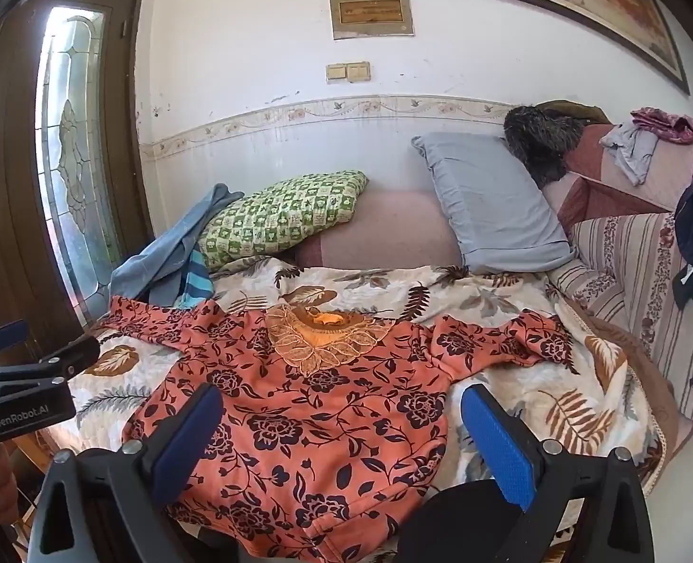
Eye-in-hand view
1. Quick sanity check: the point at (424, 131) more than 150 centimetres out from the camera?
No.
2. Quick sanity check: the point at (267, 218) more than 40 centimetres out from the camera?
Yes.
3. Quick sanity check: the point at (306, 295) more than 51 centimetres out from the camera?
Yes.
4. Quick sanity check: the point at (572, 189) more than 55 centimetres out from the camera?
Yes.
